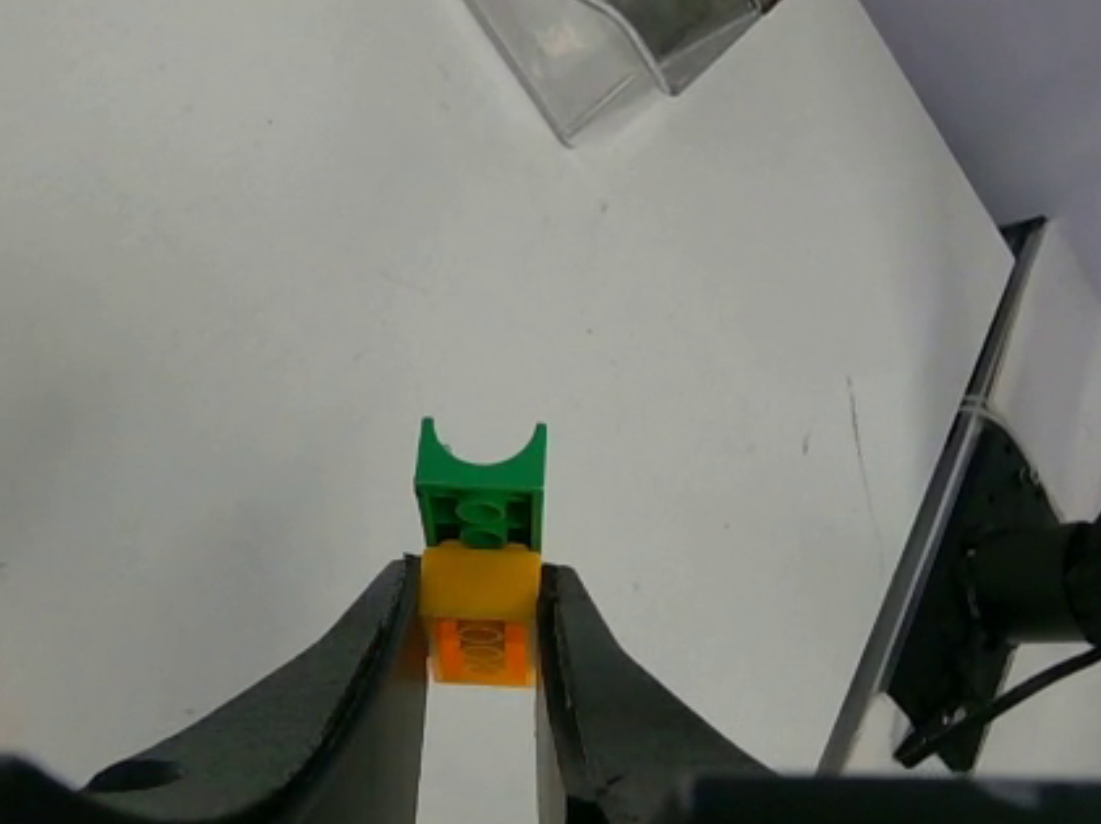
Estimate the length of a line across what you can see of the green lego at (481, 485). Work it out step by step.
Actual span ≈ 1.5 cm
Opposite edges: (416, 482), (541, 488)
Span in pixels = √((541 − 416)² + (488 − 482)²) = 125 px
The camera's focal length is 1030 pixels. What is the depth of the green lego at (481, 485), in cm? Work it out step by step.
Depth = focal length × actual span ÷ span in pixels = 1030 × 1.5 ÷ 125 = 12.4 cm
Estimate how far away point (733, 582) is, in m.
0.454
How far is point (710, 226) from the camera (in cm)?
48.2
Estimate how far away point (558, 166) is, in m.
0.427
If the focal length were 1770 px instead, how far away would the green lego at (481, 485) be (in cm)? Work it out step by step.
Depth = focal length × actual span ÷ span in pixels = 1770 × 1.5 ÷ 125 = 21.2 cm
